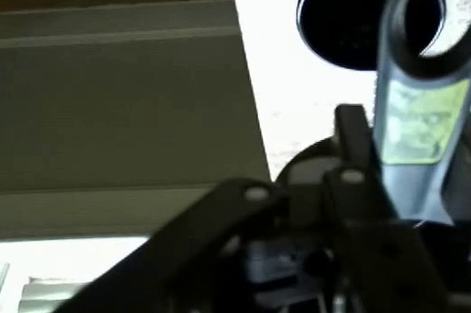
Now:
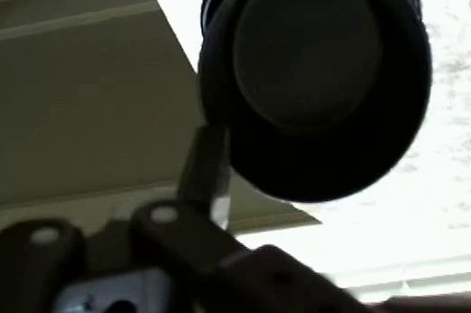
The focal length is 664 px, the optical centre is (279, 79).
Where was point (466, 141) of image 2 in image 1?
hidden
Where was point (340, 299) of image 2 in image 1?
on the gripper
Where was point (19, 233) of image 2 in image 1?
on the gripper
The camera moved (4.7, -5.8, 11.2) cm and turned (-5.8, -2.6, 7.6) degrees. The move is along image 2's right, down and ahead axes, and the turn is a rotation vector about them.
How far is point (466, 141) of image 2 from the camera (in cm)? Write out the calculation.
Same point in image 1: hidden, so can't triangulate
Depth ≈ 48.2 cm
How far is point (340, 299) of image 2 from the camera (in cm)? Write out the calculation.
Same point in image 1: it moves with the camera, so can't triangulate
Depth ≈ 8.7 cm
